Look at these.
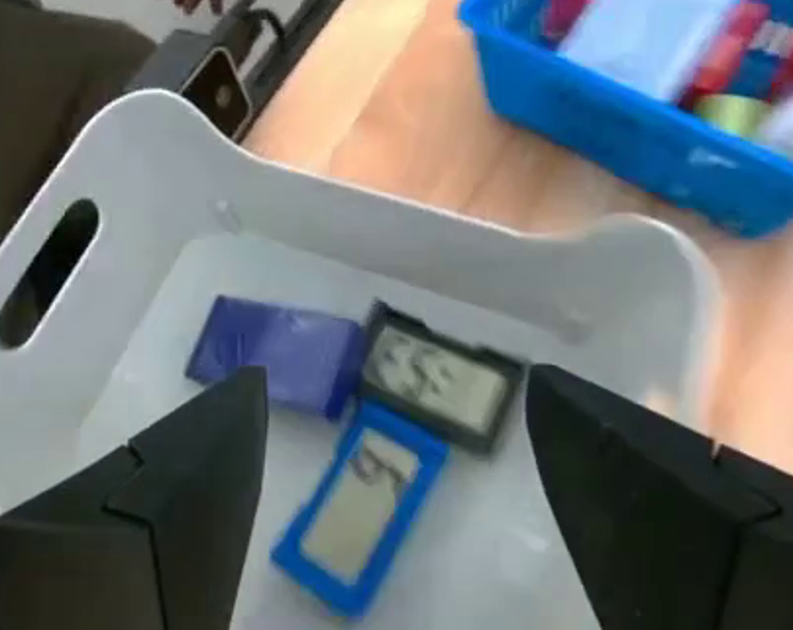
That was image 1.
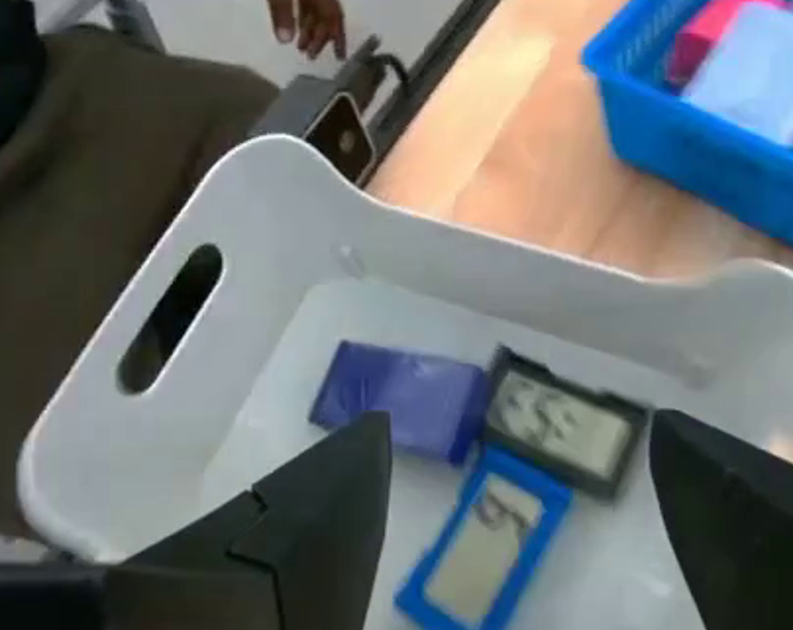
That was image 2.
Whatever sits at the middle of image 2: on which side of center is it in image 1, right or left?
left
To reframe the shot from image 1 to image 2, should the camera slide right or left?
left
